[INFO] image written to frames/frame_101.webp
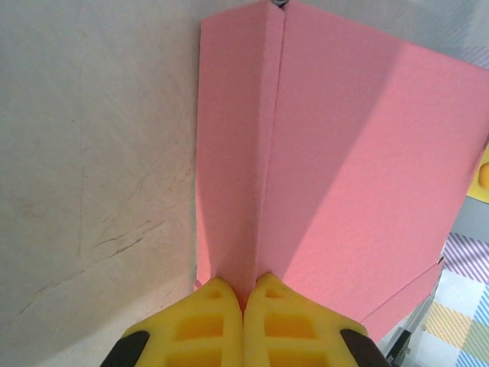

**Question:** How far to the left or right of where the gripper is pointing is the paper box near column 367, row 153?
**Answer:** right by 4.7 centimetres

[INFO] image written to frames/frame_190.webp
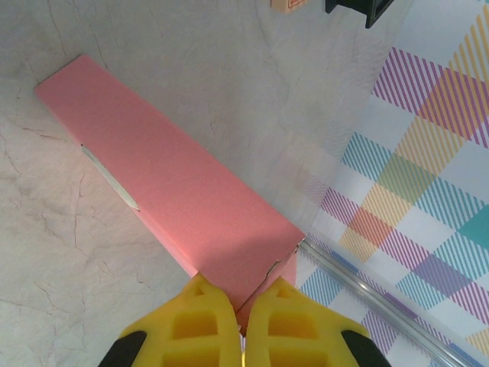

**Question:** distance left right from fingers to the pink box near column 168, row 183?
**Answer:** left by 2.4 centimetres

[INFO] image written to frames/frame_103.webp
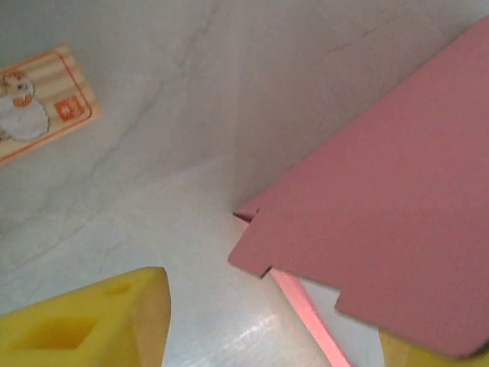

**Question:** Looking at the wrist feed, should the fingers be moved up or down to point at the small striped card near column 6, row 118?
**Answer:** up

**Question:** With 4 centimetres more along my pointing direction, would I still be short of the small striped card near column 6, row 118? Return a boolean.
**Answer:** true

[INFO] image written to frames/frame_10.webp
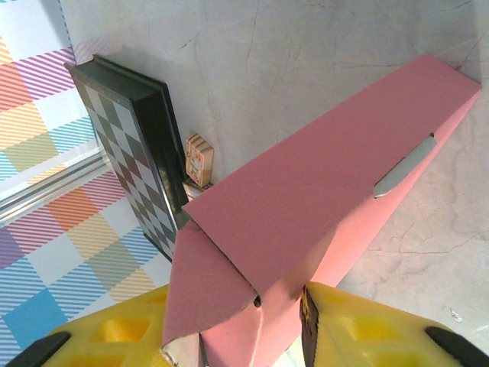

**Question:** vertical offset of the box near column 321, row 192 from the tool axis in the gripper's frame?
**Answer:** up by 3.4 centimetres

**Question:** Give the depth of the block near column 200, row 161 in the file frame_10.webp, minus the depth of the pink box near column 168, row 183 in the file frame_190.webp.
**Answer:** 21.7 centimetres

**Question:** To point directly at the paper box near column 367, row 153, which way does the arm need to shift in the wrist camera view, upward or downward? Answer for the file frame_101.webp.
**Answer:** up

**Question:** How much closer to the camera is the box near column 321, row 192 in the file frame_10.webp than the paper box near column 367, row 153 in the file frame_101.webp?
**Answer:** 2.9 centimetres

